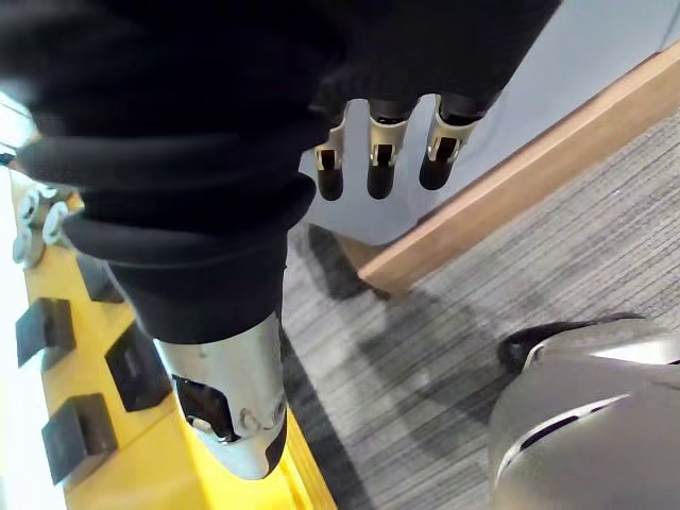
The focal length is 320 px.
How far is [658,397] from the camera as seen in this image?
7.42 inches

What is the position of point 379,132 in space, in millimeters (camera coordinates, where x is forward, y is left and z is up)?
(144, -22, 60)

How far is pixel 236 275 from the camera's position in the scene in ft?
0.220

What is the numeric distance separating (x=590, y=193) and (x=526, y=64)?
379mm

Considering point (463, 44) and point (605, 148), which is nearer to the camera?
point (463, 44)

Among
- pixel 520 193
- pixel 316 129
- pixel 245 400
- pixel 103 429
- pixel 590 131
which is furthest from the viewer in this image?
pixel 103 429

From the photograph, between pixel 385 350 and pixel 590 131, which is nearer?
pixel 590 131

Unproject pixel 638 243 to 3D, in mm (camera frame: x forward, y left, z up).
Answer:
(474, -451, 34)

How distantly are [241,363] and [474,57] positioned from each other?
0.094 meters

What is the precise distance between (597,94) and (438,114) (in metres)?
0.356

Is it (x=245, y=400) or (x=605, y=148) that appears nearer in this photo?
(x=245, y=400)

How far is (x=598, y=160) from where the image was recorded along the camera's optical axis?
1.666 ft

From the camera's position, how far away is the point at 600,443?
176 mm

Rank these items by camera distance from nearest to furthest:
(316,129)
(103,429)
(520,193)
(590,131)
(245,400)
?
(316,129)
(245,400)
(590,131)
(520,193)
(103,429)

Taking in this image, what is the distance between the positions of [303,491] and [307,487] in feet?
0.039

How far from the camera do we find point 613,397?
0.195 meters

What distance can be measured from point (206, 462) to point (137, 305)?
46.5 cm

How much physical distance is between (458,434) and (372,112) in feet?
1.810

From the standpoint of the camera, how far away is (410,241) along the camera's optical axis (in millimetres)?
404

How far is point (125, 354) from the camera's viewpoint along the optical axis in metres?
0.470

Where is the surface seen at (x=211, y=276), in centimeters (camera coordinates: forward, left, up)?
(6.6, 2.4, -0.2)

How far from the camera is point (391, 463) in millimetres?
562

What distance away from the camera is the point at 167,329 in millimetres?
77
